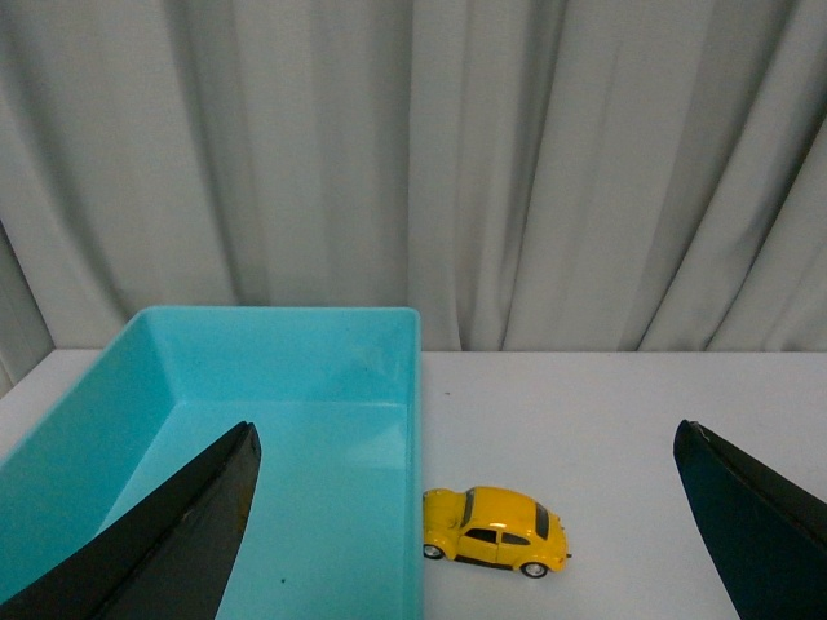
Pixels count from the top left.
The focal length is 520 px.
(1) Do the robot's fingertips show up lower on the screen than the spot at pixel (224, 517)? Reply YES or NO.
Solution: NO
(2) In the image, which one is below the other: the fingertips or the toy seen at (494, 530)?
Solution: the toy seen at (494, 530)
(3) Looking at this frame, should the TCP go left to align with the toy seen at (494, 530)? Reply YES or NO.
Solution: NO
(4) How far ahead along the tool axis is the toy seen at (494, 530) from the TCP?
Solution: approximately 14.7 cm
